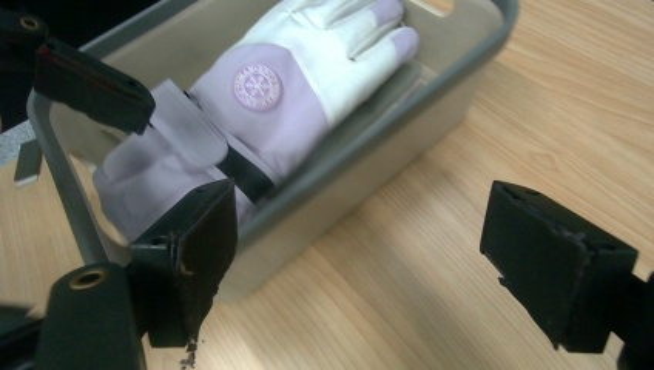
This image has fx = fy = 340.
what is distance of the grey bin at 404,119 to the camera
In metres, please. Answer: I'd say 0.17 m.
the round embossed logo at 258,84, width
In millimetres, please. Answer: It's about 29 mm across.
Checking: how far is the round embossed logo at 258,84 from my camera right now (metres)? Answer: It's roughly 0.20 m from the lens.
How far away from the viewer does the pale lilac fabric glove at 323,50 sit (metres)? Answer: It's 0.21 m away.
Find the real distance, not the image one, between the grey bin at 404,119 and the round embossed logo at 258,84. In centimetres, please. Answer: Roughly 9 cm in a straight line.
